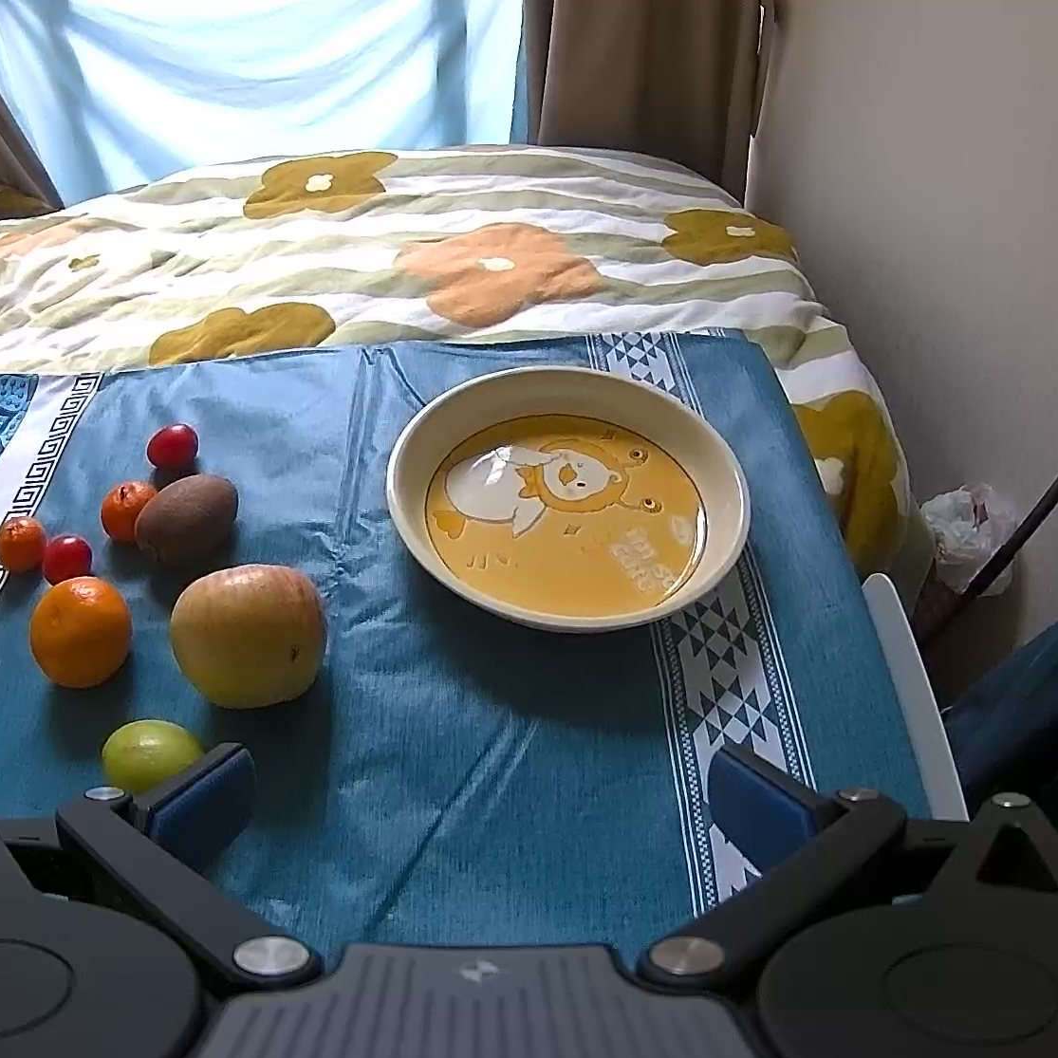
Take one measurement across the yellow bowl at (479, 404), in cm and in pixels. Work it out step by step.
Physical size ≈ 19.6 cm
Edge pixels: (387, 471), (748, 527)
Size in pixels = √((748 − 387)² + (527 − 471)²) = 365 px
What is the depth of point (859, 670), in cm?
32.9
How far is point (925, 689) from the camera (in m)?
0.290
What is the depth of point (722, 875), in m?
0.278
